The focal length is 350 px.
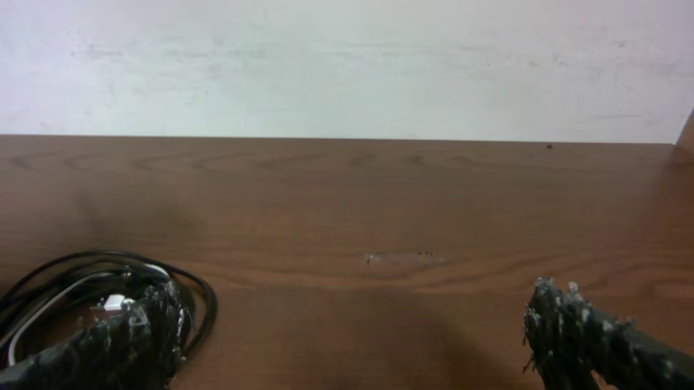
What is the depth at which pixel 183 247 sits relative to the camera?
37.1 centimetres

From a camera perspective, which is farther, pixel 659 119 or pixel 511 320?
pixel 659 119

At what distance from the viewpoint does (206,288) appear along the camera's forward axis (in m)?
0.32

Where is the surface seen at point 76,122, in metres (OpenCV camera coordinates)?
(-0.472, -0.124, 0.615)

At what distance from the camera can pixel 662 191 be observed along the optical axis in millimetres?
473

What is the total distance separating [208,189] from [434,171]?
0.32 meters

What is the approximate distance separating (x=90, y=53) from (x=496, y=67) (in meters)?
0.64

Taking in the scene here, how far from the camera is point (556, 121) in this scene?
590 millimetres

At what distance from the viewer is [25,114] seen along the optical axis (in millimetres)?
609

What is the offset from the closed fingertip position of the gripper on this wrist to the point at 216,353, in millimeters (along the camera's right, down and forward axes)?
(-97, 88, 172)

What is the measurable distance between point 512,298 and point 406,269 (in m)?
0.10

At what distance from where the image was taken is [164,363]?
0.09 meters

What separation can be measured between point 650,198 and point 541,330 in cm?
51.1

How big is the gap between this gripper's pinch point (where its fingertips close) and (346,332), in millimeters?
205

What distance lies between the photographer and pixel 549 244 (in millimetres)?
379

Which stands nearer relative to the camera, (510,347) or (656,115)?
(510,347)

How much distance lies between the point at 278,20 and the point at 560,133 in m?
0.50

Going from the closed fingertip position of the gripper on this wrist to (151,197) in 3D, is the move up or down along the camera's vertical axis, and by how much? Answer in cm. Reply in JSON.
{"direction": "up", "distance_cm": 2.9}

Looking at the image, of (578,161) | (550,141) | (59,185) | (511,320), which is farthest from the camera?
(550,141)

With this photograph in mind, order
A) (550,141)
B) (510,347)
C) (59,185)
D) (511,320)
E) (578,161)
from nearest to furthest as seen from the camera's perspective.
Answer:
(510,347), (511,320), (59,185), (578,161), (550,141)

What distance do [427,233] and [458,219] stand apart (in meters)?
0.05

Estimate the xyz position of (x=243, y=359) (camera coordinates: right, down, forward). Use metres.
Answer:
(-0.075, 0.125, 0.263)

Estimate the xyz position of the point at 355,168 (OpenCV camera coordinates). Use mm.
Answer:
(17, -37, 525)

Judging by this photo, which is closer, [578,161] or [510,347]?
[510,347]

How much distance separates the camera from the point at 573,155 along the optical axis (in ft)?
1.86

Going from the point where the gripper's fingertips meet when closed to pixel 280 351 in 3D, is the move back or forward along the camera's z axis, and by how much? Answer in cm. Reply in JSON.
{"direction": "forward", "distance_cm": 17.4}

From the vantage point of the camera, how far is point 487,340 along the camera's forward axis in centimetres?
27.7
